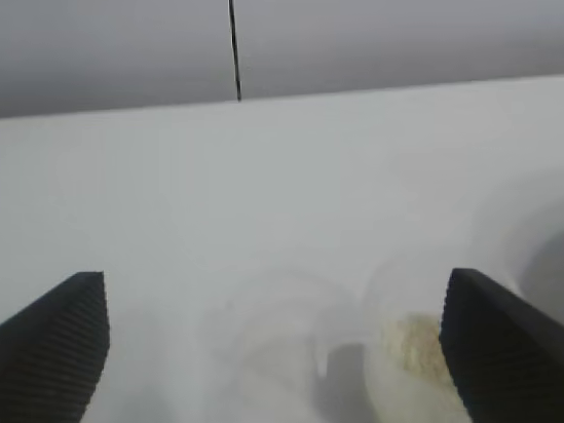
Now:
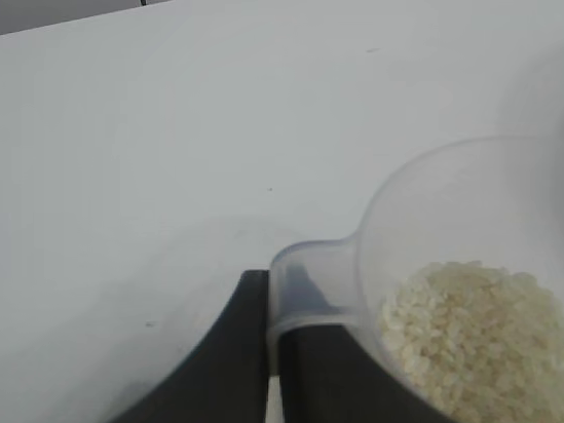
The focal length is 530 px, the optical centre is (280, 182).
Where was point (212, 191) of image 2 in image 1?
[279, 235]
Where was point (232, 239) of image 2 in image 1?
[289, 268]
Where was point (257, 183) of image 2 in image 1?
[310, 234]
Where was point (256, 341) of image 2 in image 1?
on the gripper
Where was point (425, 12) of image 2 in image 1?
[450, 130]
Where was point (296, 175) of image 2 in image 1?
[337, 233]
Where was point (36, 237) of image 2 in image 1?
[163, 248]
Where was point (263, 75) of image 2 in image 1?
[324, 160]
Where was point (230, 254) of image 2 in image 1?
[287, 277]
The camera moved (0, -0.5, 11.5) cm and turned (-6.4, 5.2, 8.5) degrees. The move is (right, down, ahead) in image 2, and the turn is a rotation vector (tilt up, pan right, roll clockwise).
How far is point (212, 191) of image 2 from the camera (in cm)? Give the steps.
Same point in image 1: (279, 235)
Lens distortion: small
Corrected for the turn = (279, 235) rotated by (6.4, -5.2, -8.5) degrees = (234, 179)
Shift in x = 234 - 212 = 22 px
Pixels from centre = 234 - 280 = -46 px
Depth = (focal length · move right - pixels from centre · move ahead) / shift = (530 · 0 - (-46) · 11.5) / 22 = (0 - (-529)) / 22 = 529 / 22 = 24.0 cm
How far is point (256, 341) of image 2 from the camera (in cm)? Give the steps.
Same point in image 1: it moves with the camera, so can't triangulate
Estimated depth ≈ 8.8 cm
